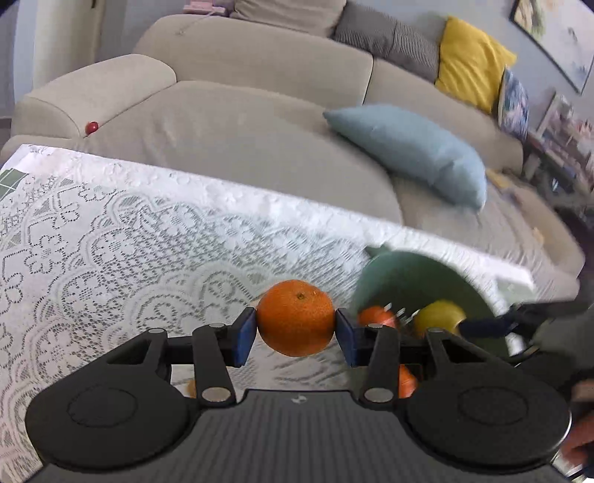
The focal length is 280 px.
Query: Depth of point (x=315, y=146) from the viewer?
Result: 23.0 in
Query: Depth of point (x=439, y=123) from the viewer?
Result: 40.0 in
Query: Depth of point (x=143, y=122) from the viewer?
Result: 19.6 in
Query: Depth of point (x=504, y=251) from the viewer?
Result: 23.1 in
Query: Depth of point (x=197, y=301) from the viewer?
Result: 10.3 in
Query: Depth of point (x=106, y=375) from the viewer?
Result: 2.2 in
